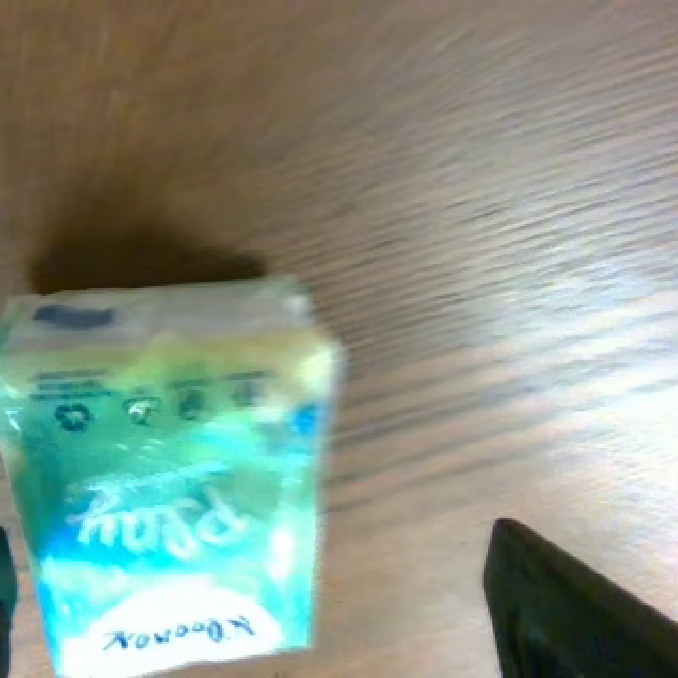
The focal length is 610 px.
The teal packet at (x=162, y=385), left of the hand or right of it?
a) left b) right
a
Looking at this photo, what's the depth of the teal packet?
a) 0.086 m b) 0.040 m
a
